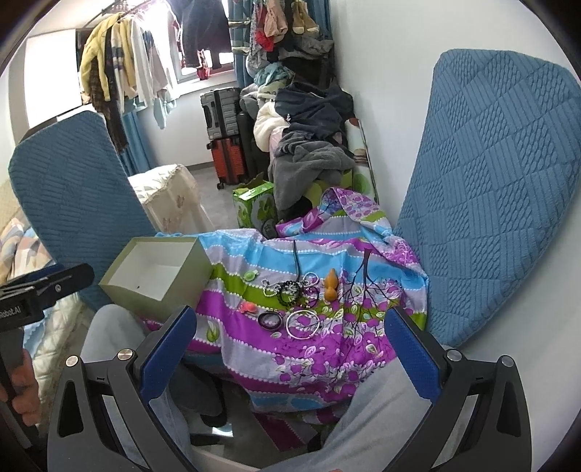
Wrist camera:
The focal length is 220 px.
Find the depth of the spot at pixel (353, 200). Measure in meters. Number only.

0.736

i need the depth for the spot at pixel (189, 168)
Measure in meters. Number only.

2.324

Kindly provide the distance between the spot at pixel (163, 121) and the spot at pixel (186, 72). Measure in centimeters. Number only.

70.0

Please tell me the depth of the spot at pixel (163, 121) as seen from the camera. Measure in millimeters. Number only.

1434

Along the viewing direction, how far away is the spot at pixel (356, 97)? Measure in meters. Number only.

0.950

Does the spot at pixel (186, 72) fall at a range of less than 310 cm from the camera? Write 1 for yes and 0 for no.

1

